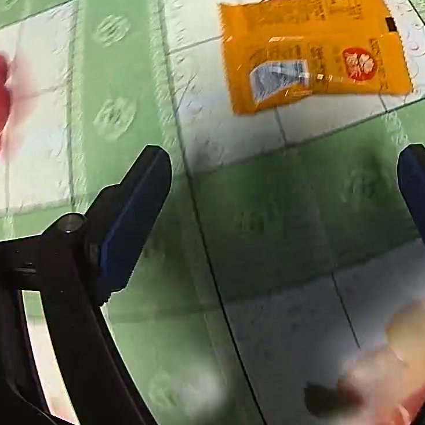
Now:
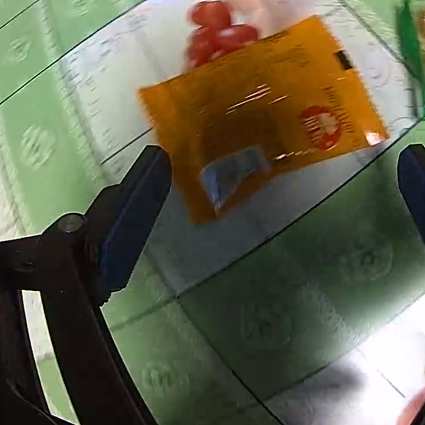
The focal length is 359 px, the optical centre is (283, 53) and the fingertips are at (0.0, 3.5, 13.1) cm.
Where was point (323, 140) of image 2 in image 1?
[358, 74]
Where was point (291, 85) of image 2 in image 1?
[344, 29]
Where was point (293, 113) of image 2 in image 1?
[340, 48]
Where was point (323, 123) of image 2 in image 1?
[361, 62]
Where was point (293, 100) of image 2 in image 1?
[342, 39]
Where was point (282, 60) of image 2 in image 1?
[342, 11]
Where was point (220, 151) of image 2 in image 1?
[273, 58]
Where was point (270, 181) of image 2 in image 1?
[307, 96]
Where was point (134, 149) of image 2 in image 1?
[200, 49]
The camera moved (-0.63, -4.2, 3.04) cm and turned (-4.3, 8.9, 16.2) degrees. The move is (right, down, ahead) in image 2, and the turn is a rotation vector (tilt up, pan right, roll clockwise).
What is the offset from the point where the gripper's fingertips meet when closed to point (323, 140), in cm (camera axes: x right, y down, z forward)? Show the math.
Match in image 1: (358, 74)
Lens distortion: small
Without the rotation = (358, 74) rotated by (4.3, -8.9, -16.2) degrees = (301, 34)
Disparity in y = 34 - 140 = -106 px
Pixels from centre = 34 - 53 = -19 px
Depth = (focal length × move down - pixels from centre × move ahead) / disparity = (359 × (-4.2) - (-19) × 3.04) / (-106) = (-1507.8 - (-57.76)) / (-106) = -1450.04 / (-106) = 13.7 cm
Right of the camera = (x - centre x) × depth / focal length = (323 - 283) × 13.7 / 359 = 1.5 cm
Down from the camera = (y - centre y) × depth / focal length = (140 - 53) × 13.7 / 359 = 3.3 cm
Offset = (right, down, depth) - fingertips = (1.5, 3.3, 13.7) - (0.0, 3.5, 13.1) = (1.5, -0.2, 0.6) cm
Would the fingertips close on that exact spot? maybe
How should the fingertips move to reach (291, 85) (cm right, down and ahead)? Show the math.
Match in image 1: (344, 29)
Lens distortion: small
Without the rotation = (344, 29) rotated by (4.3, -8.9, -16.2) degrees = (276, -6)
Disparity in y = -6 - 85 = -91 px
Pixels from centre = -6 - 53 = -59 px
Depth = (focal length × move down - pixels from centre × move ahead) / disparity = (359 × (-4.2) - (-59) × 3.04) / (-91) = (-1507.8 - (-179.36)) / (-91) = -1328.44 / (-91) = 14.6 cm
Right of the camera = (x - centre x) × depth / focal length = (291 - 283) × 14.6 / 359 = 0.3 cm
Down from the camera = (y - centre y) × depth / focal length = (85 - 53) × 14.6 / 359 = 1.3 cm
Offset = (right, down, depth) - fingertips = (0.3, 1.3, 14.6) - (0.0, 3.5, 13.1) = (0.3, -2.2, 1.5) cm
Would the fingertips close on that exact spot? no
